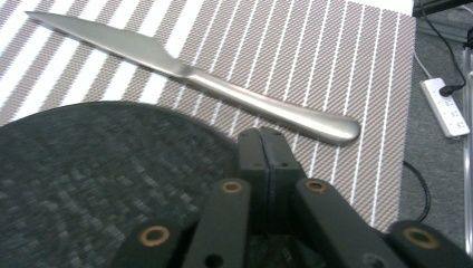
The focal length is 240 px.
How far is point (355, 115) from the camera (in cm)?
15.1
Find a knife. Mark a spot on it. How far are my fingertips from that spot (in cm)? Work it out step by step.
Where the fingertips would meet: at (255, 147), depth ≈ 11.2 cm
Knife: at (190, 80), depth ≈ 15.3 cm
Forward = object depth - fingertip depth = 15.3 - 11.2 = 4.1 cm
Right of the fingertips ≈ -3.8 cm
Down from the fingertips ≈ -4.0 cm
Total distance = sqrt(forward^2 + right^2 + down^2) = sqrt(4.1^2 + (-3.8)^2 + (-4.0)^2) = 6.9 cm
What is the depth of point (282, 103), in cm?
15.1
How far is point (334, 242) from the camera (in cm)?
5.1
